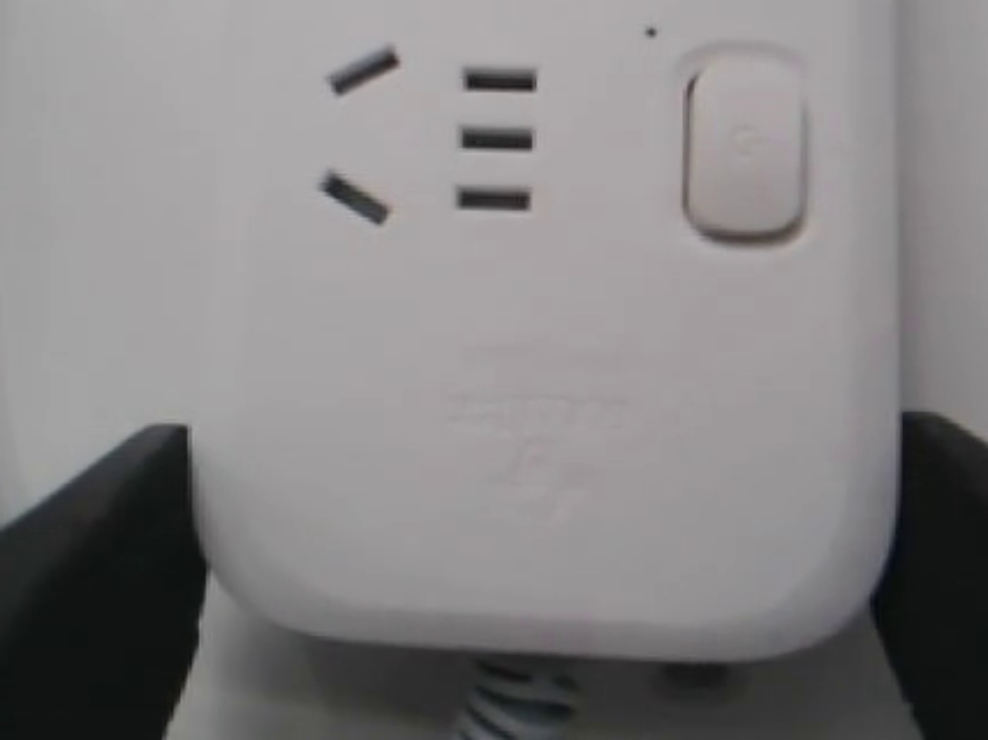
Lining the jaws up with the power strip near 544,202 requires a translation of 0.0 cm right and 3.6 cm up.
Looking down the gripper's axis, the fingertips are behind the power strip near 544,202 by 0.6 cm.
